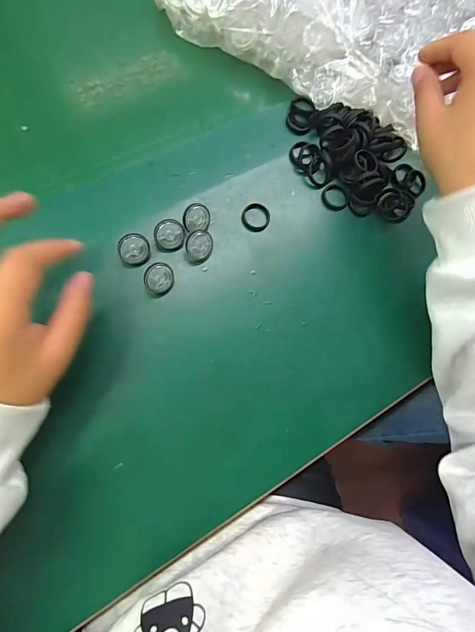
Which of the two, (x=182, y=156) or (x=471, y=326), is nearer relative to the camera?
(x=471, y=326)

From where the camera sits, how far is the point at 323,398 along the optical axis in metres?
0.288

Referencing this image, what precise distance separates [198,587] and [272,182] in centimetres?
32.1

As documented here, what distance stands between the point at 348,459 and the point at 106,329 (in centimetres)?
91.4

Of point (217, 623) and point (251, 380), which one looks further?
point (251, 380)

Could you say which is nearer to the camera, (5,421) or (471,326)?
(5,421)

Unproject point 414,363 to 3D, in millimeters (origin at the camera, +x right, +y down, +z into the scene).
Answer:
(158, 43, 296)

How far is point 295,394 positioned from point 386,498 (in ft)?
2.714

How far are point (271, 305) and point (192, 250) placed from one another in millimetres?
83

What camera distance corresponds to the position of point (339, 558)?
0.805ft

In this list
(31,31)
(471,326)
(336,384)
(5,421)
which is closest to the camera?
(5,421)

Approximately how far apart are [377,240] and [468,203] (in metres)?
0.099

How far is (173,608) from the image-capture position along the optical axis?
20.1cm

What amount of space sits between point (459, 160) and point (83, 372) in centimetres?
31.0

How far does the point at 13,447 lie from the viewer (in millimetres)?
204

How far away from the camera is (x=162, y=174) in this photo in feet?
0.956

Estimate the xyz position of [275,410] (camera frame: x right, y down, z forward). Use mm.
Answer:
(32, 81, 282)

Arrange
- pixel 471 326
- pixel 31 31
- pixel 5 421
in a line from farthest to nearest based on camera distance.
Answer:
pixel 31 31, pixel 471 326, pixel 5 421

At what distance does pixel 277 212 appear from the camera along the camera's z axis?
12.00 inches

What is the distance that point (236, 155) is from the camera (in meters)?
0.310

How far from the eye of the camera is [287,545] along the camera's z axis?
273 mm

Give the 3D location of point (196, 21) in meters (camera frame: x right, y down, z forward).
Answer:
(-0.039, -0.281, 0.316)

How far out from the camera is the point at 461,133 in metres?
0.217
